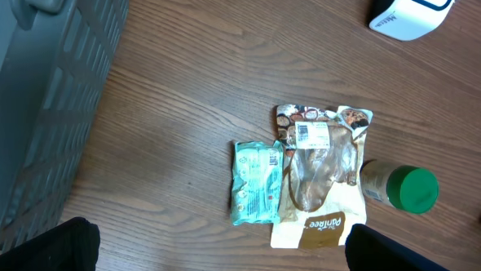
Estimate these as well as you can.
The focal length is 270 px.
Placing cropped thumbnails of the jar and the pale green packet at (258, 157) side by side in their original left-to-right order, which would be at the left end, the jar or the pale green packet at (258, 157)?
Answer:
The pale green packet
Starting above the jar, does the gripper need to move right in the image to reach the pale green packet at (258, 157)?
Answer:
No
